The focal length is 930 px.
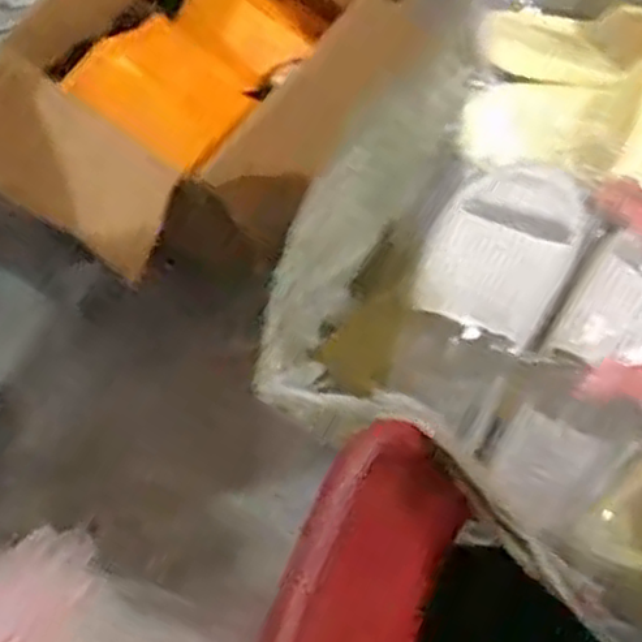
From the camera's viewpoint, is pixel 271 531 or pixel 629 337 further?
pixel 271 531

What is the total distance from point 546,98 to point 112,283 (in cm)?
92.0

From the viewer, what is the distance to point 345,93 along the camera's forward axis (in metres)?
1.652

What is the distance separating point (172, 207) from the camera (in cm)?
147.1

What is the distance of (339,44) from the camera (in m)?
1.553

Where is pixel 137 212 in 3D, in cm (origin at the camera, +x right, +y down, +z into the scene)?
(-29.0, -17.2, 146.5)

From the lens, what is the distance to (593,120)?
2.451 feet

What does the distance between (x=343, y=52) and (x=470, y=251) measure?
93.5 centimetres

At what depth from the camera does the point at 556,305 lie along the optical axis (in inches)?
27.36

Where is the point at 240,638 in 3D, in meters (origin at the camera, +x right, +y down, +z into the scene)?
(-0.129, 0.509, 1.521)

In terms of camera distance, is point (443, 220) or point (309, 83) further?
point (309, 83)

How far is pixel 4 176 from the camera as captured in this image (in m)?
1.427

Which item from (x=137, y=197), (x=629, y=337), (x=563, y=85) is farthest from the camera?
(x=137, y=197)

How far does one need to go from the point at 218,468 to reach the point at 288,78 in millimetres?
662

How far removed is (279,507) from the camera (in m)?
1.482

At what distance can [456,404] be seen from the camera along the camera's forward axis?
0.749m

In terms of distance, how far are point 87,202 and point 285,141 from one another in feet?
1.146

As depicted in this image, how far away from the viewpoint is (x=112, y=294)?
1.516m

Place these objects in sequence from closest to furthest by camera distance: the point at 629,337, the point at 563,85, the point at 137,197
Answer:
the point at 629,337, the point at 563,85, the point at 137,197

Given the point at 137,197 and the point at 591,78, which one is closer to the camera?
the point at 591,78

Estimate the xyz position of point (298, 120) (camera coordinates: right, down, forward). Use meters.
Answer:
(-0.038, -0.347, 1.587)

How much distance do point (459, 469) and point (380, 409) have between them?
68 millimetres

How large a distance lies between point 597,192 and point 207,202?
0.841m
